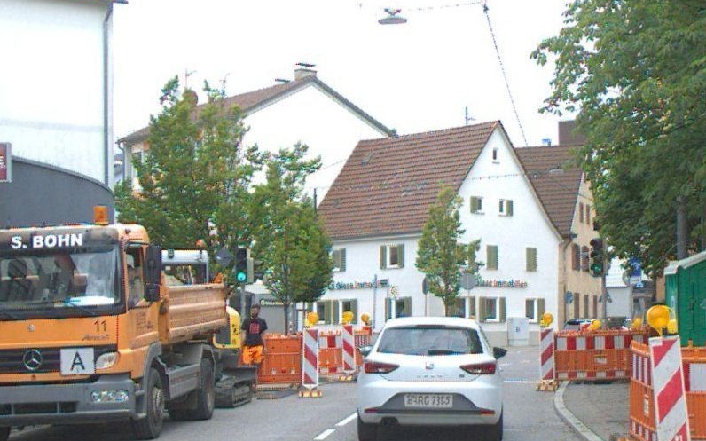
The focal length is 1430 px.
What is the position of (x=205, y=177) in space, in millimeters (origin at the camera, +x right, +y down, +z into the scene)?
(-4344, -1206, 42606)

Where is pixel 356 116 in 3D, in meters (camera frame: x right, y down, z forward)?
(0.21, -5.49, 79.91)

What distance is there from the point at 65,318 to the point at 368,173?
6070 cm

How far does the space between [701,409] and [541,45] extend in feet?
21.2

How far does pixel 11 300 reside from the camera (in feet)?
59.6

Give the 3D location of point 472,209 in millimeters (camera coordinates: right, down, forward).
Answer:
(5896, -499, 70905)

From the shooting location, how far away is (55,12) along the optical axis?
1625 inches

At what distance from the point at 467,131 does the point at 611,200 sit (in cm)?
4670

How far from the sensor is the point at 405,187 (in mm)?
73489

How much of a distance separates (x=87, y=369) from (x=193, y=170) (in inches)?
1049

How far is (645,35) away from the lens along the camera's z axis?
17608 millimetres

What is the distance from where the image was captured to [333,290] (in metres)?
74.2

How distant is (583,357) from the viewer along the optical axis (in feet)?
114

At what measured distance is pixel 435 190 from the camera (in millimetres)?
71492

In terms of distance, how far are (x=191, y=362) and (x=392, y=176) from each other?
54864 millimetres

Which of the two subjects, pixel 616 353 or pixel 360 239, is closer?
pixel 616 353

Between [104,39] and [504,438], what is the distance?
92.3 ft

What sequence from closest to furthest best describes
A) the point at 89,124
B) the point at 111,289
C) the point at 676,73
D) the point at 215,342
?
the point at 111,289 → the point at 676,73 → the point at 215,342 → the point at 89,124

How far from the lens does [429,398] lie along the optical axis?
52.4 ft

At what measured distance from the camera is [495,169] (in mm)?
72205

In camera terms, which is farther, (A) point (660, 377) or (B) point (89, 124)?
(B) point (89, 124)

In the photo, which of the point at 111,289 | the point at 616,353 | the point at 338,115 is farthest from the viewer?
the point at 338,115

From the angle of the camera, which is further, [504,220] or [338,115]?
[338,115]
